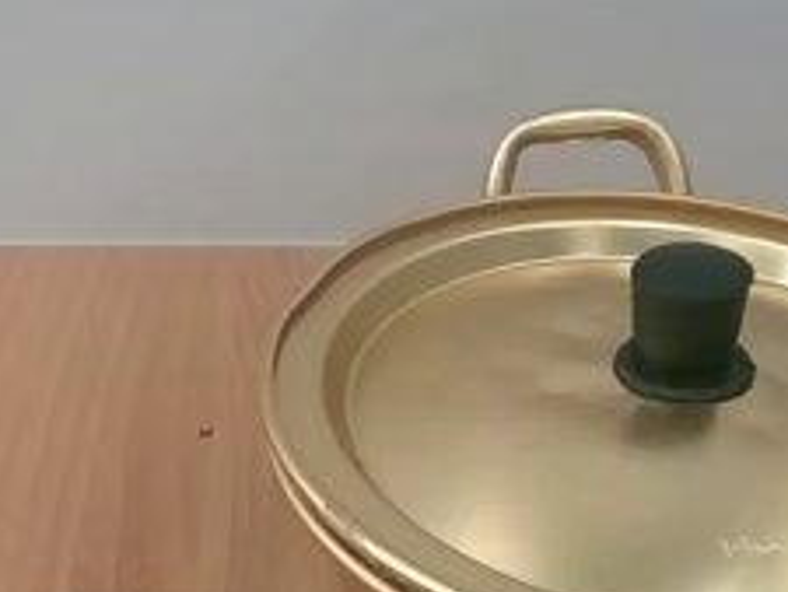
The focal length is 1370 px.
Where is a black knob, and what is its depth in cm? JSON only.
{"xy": [684, 352], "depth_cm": 26.7}
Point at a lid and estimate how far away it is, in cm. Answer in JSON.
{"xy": [646, 429], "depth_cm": 26.2}
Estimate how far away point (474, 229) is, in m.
0.340
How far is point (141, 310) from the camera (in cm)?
45.9
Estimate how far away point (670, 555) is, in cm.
23.7
